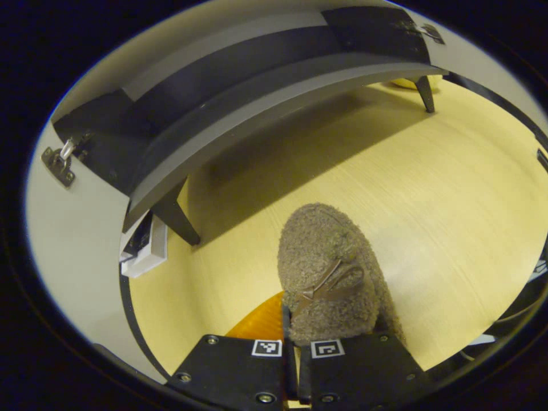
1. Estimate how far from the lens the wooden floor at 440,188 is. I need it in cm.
About 13.1 centimeters.
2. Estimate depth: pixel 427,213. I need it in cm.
About 12.9 centimeters.
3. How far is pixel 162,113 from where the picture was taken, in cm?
About 24.6 centimeters.
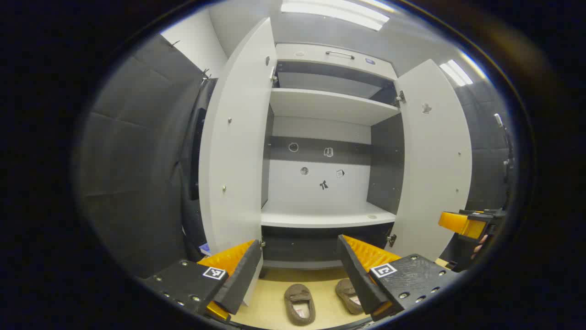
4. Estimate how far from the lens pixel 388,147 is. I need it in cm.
About 46.8 centimeters.
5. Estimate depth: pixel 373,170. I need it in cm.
About 57.3 centimeters.
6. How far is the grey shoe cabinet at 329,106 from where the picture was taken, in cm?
About 48.1 centimeters.
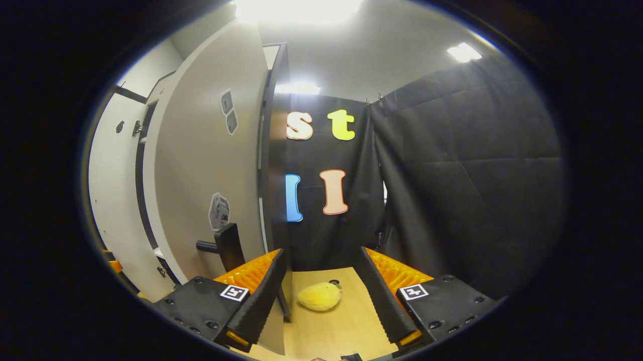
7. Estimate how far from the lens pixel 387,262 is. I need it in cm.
About 10.5 centimeters.
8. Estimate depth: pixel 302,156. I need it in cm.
About 89.9 centimeters.
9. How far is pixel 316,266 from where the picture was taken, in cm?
About 90.8 centimeters.
